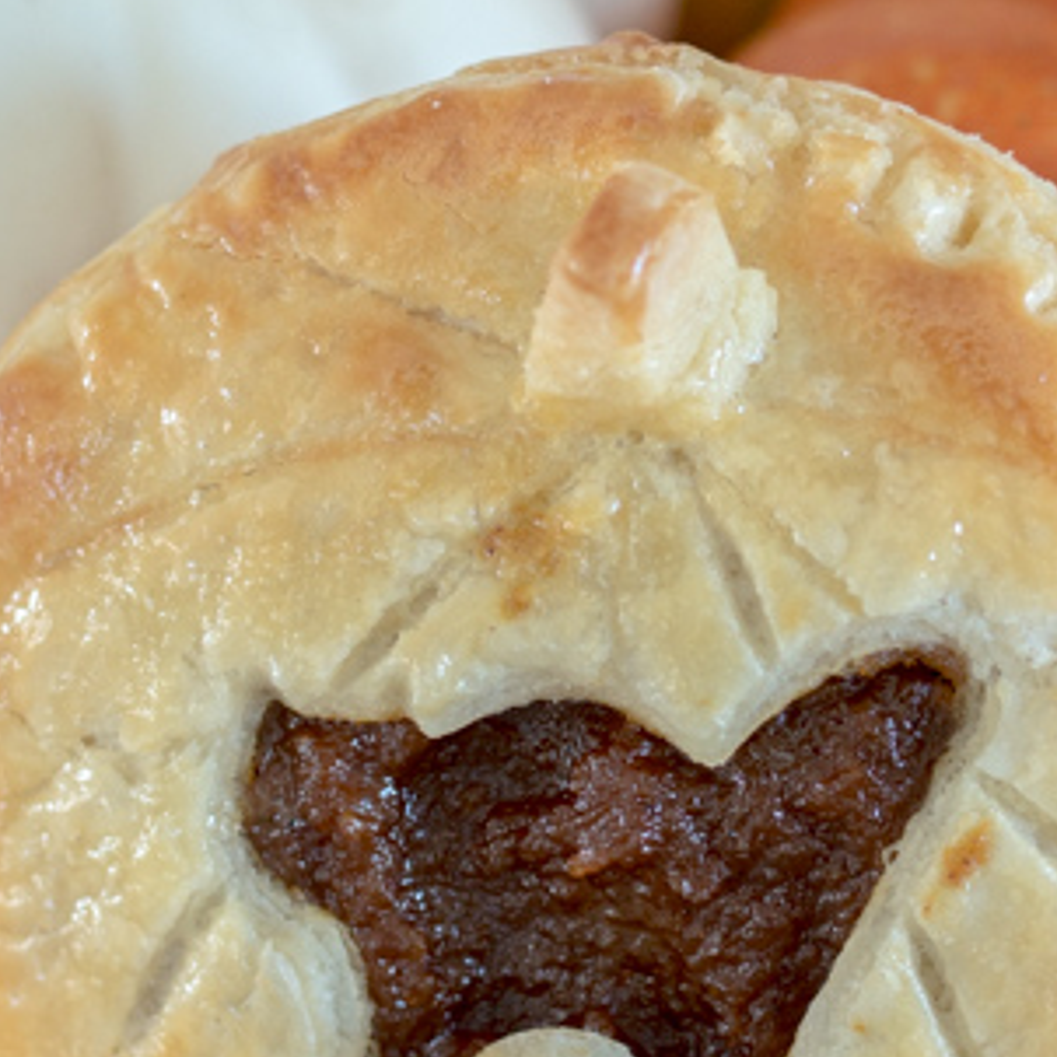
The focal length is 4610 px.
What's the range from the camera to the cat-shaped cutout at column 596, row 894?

roughly 0.288 meters

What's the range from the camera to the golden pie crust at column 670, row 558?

roughly 0.279 meters

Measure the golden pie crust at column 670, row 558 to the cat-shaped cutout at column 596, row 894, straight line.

roughly 0.023 meters

